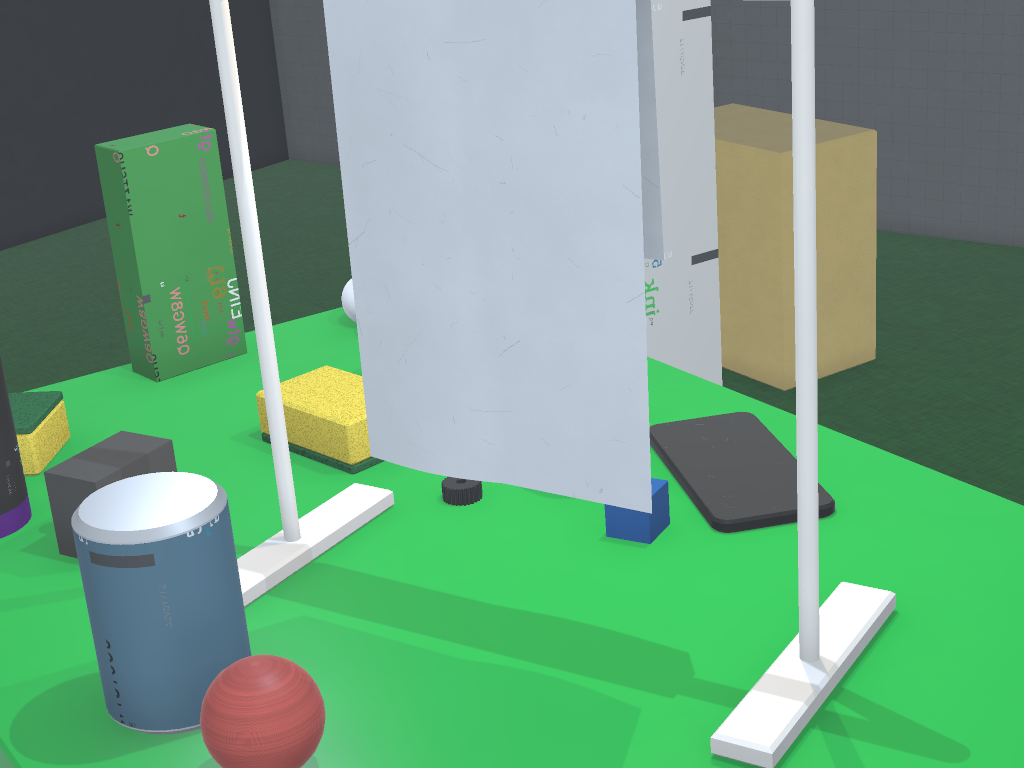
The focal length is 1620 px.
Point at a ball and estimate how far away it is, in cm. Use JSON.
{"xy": [262, 714], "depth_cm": 71.6}
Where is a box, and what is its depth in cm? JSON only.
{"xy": [172, 250], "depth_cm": 123.7}
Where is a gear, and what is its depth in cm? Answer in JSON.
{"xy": [461, 491], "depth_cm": 100.3}
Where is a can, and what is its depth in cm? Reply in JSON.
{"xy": [160, 595], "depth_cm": 75.7}
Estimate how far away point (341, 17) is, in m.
0.795
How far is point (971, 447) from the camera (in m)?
2.986
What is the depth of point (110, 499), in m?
0.784
